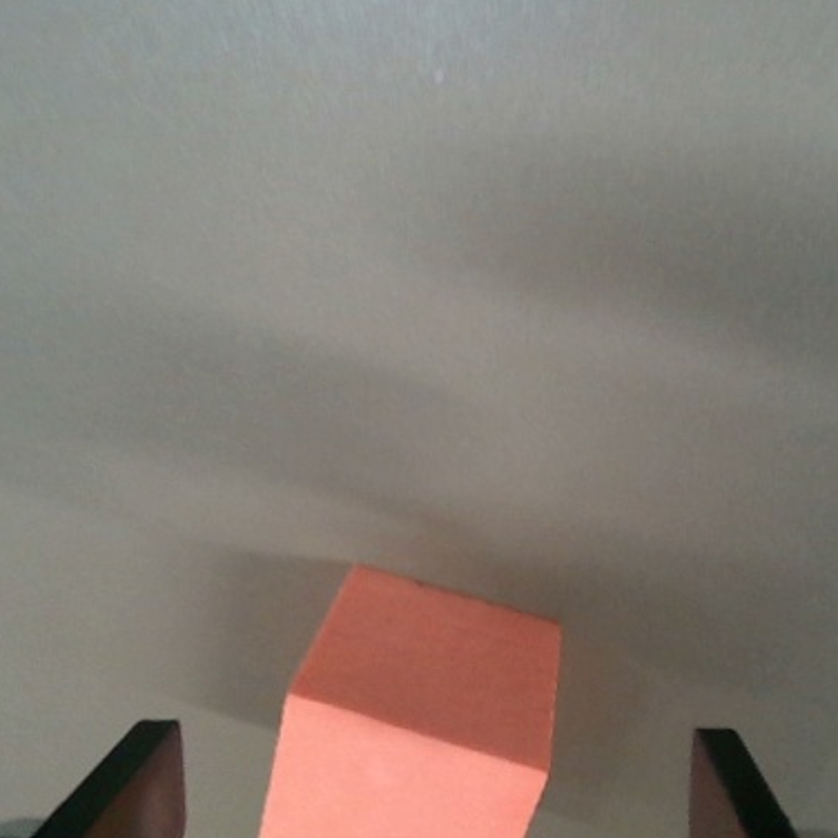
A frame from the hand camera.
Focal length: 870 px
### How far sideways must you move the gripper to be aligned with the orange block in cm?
left by 0.7 centimeters

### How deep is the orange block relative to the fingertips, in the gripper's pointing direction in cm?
3.8 centimeters

